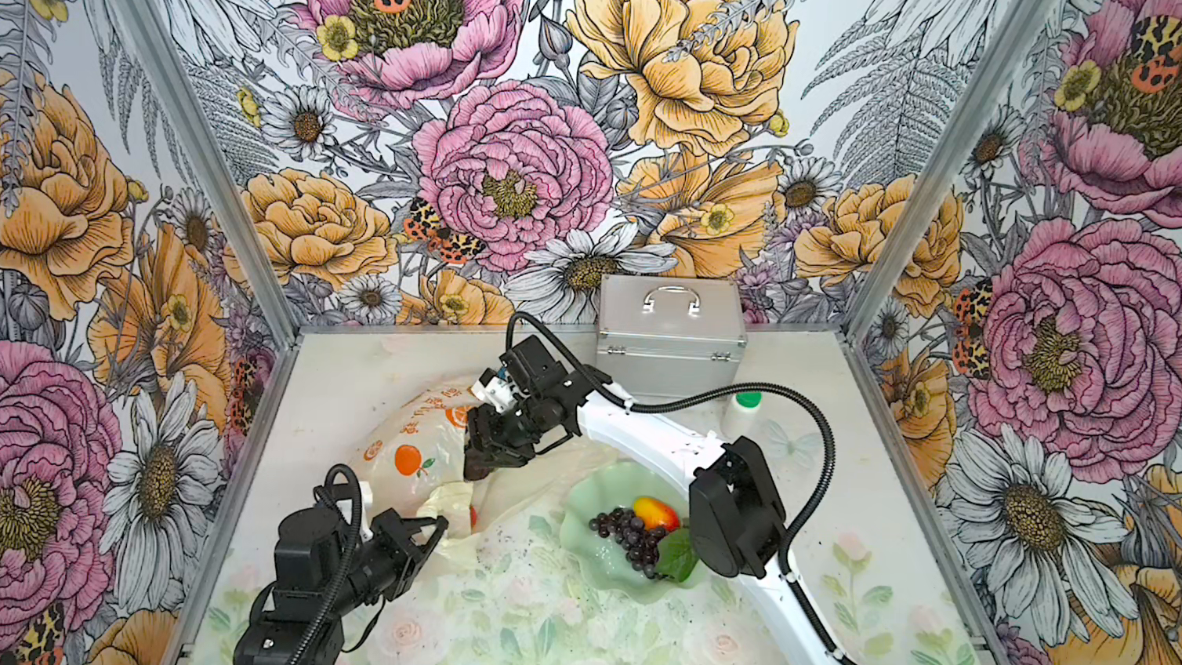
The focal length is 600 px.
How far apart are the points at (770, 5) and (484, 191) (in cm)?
51.3
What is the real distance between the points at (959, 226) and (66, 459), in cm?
132.4
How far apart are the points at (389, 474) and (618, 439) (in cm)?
33.7
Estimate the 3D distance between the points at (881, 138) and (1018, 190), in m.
0.22
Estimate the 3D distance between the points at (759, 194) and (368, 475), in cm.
81.0
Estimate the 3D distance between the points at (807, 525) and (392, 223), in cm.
86.3
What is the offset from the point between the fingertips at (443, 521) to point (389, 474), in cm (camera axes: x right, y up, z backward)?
-8.5, 5.2, -5.7
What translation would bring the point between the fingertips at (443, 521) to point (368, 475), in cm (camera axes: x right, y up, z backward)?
-11.3, 5.0, -5.5
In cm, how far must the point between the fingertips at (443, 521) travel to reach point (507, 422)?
16.3
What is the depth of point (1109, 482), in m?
0.72
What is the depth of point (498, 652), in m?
0.83
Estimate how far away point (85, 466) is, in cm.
72.9
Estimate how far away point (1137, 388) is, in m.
0.69
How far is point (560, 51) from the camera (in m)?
0.88
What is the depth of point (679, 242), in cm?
113.7
